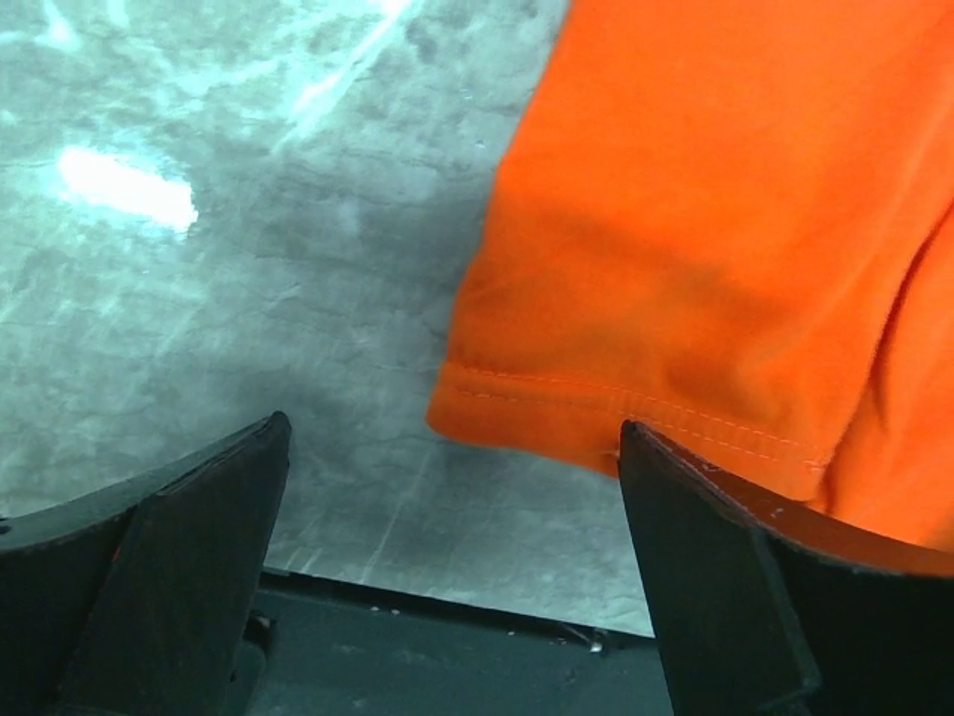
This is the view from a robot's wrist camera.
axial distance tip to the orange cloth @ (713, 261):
33 mm.
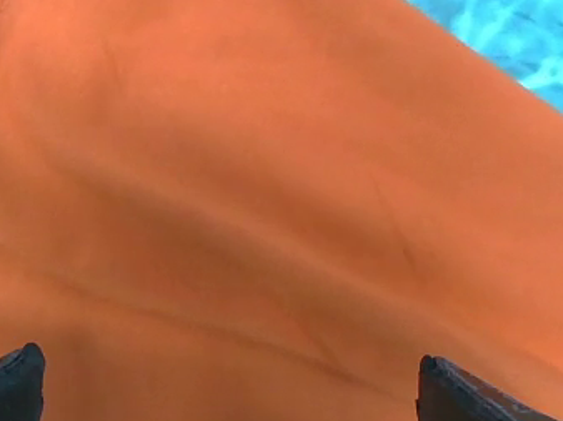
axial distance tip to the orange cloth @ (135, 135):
65 mm.
